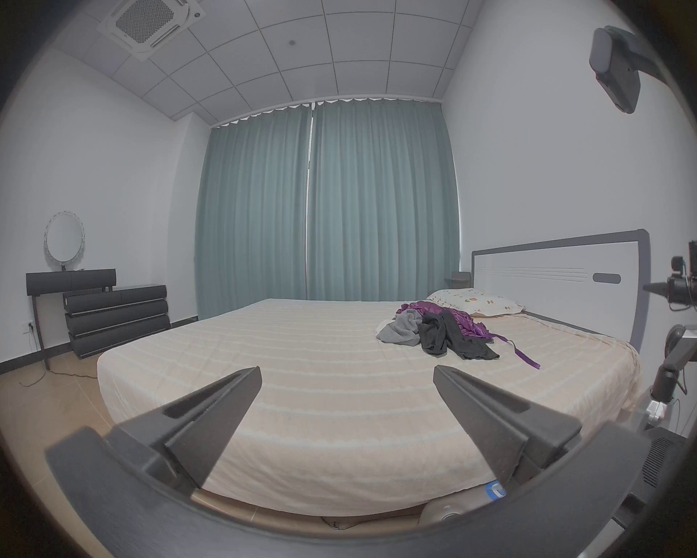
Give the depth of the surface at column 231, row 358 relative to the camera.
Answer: 0.536 m
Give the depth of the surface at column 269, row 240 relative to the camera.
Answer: 2.030 m
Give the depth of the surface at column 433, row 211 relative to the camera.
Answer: 1.881 m
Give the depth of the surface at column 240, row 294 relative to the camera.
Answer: 2.103 m
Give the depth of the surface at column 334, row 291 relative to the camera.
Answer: 2.008 m
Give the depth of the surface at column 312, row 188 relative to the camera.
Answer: 1.954 m
